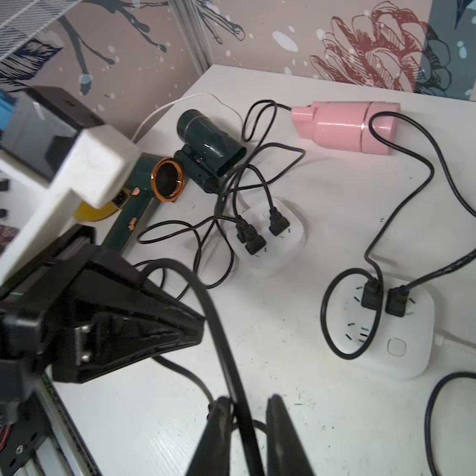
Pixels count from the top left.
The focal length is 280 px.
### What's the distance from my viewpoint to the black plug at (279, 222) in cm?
38.5

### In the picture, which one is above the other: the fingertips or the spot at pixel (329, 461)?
the fingertips

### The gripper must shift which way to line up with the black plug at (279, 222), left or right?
right

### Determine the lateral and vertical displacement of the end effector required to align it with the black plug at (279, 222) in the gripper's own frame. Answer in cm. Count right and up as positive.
4.0, -5.5

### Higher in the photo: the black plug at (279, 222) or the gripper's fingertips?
the black plug at (279, 222)

